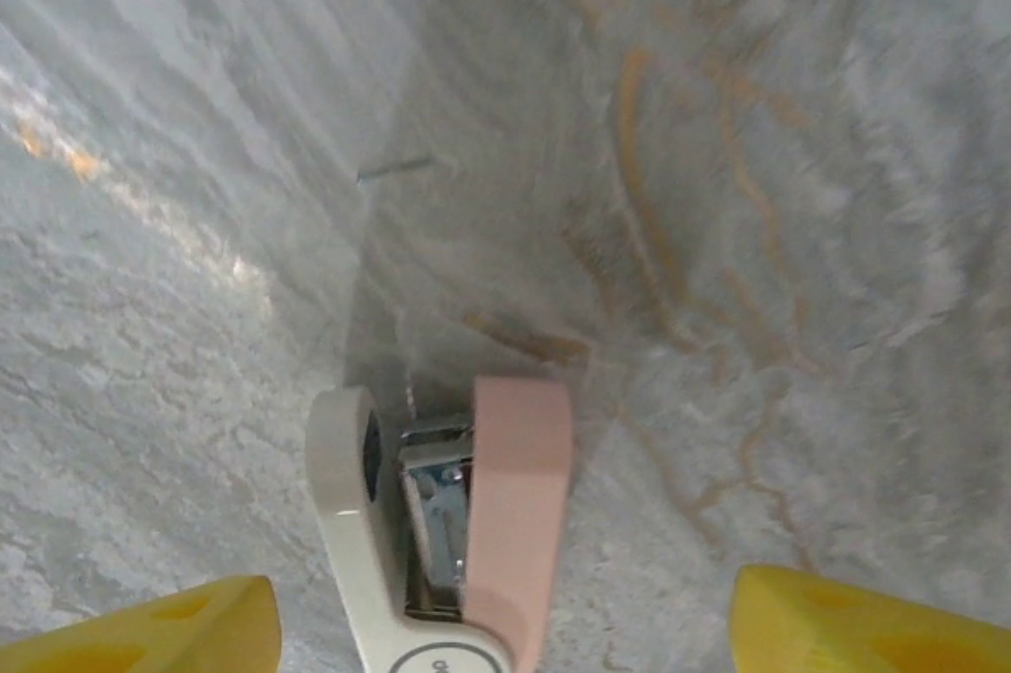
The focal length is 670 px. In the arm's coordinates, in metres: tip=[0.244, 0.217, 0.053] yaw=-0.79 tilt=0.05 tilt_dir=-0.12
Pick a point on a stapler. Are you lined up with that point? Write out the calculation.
Stapler: at (520, 520)
Spot straight below the gripper: (499, 528)
Error right in the picture ≈ 0.003 m
Error up in the picture ≈ 0.001 m
Picture right, in the arm's axes = (cos(yaw), sin(yaw)) = (cos(-0.79), sin(-0.79)) = (0.704, -0.710)
Picture up, in the arm's axes = (-sin(yaw), cos(yaw)) = (0.710, 0.704)
Move = error right × picture right + error up × picture up = 0.003 × (0.704, -0.710) + 0.001 × (0.710, 0.704) = (0.003, -0.001) m
Goal = tip + move = (0.244, 0.217) + (0.003, -0.001) = (0.247, 0.216) m
Distance to move = √(0.003² + (-0.001)²) = 0.003 m
Lined up (within 0.02 m)? 0.003 < 0.02, so yes
